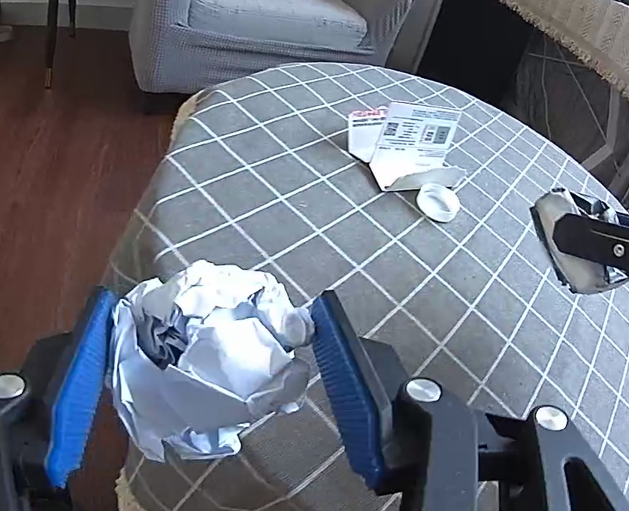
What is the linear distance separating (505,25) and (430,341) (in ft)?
5.539

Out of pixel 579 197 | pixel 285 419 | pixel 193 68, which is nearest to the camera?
pixel 285 419

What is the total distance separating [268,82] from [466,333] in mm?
256

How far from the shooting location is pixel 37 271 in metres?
0.747

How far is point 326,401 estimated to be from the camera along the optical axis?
0.201 m

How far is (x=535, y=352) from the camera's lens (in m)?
0.260

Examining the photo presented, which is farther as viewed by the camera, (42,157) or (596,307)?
(42,157)

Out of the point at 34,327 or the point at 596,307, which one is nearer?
the point at 596,307

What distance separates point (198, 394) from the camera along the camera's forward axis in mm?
99

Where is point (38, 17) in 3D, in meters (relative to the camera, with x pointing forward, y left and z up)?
(1.320, 1.001, 0.873)

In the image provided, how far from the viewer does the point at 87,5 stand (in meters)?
1.336

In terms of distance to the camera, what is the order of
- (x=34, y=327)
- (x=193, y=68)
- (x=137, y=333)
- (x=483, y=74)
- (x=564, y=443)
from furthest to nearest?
(x=483, y=74), (x=193, y=68), (x=34, y=327), (x=137, y=333), (x=564, y=443)

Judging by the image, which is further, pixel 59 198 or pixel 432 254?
pixel 59 198

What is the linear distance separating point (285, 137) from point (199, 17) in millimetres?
791

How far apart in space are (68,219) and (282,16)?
2.263ft

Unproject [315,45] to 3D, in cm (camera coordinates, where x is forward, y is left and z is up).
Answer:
(109.0, -1.7, 52.7)

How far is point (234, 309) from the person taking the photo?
0.369 feet

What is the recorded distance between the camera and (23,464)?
0.058 metres

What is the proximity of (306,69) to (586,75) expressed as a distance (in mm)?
1459

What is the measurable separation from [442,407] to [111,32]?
1770mm

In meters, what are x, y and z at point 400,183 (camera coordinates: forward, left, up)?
(0.316, -0.061, 0.048)

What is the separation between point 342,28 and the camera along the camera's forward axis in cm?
109.0

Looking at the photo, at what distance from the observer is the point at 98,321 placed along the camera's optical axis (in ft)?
0.329
